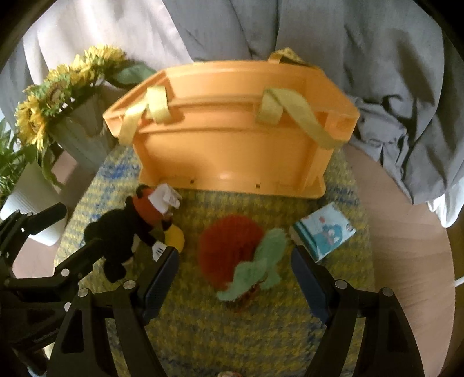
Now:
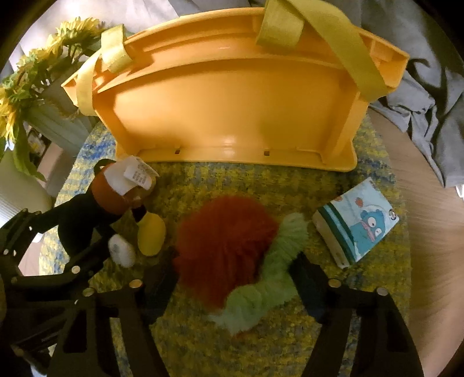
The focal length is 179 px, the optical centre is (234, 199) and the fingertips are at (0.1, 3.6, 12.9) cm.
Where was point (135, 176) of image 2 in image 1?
[170, 200]
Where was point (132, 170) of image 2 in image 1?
[168, 195]
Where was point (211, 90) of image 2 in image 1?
[221, 143]
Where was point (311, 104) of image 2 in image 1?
[288, 154]
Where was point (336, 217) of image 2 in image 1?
[303, 229]
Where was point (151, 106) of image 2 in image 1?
[177, 148]
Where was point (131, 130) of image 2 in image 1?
[157, 163]
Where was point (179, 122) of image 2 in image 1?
[197, 161]
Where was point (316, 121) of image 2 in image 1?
[292, 164]
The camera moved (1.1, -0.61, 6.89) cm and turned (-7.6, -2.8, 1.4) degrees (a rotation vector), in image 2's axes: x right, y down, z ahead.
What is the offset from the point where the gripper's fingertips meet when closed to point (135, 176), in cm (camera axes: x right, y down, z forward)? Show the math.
Same point in image 1: (170, 200)
Lens distortion: too large to triangulate
Depth by eye ≈ 11.8 cm
Right of the camera ≈ -7.4 cm
Down from the camera ≈ -1.7 cm
Offset = (right, down, depth) - fingertips = (-7.4, -1.7, 11.8) - (0.1, 3.6, 12.9) = (-7.5, -5.3, -1.1) cm
Between the fingers? no
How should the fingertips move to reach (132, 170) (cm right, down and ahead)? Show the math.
Same point in image 1: (168, 195)
Lens distortion: too large to triangulate
Depth by eye ≈ 11.6 cm
Right of the camera ≈ -7.6 cm
Down from the camera ≈ -2.1 cm
Offset = (right, down, depth) - fingertips = (-7.6, -2.1, 11.6) - (0.1, 3.6, 12.9) = (-7.7, -5.7, -1.3) cm
Between the fingers? no
